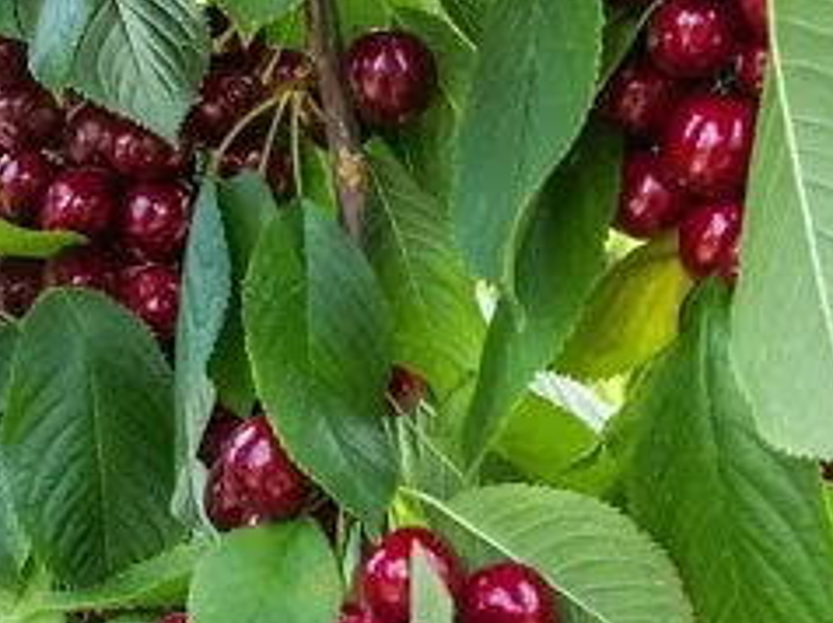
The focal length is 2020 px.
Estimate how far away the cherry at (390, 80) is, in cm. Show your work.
Edges: (389, 29), (389, 131)
Physical span ≈ 3.9 cm
Apparent span = 131 − 29 = 102 px
Depth = focal length × physical span / apparent span = 2020 × 3.9 / 102 = 77.2 cm
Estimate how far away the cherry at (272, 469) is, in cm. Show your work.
Edges: (233, 430), (295, 517)
Physical span ≈ 3.4 cm
Apparent span = √((295 − 233)² + (517 − 430)²) = 107 px
Depth = focal length × physical span / apparent span = 2020 × 3.4 / 107 = 64.2 cm
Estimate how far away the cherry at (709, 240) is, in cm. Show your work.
Edges: (727, 200), (727, 281)
Physical span ≈ 2.3 cm
Apparent span = 281 − 200 = 81 px
Depth = focal length × physical span / apparent span = 2020 × 2.3 / 81 = 57.4 cm
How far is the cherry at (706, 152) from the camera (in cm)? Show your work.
Edges: (708, 91), (708, 200)
Physical span ≈ 3.1 cm
Apparent span = 200 − 91 = 109 px
Depth = focal length × physical span / apparent span = 2020 × 3.1 / 109 = 57.4 cm
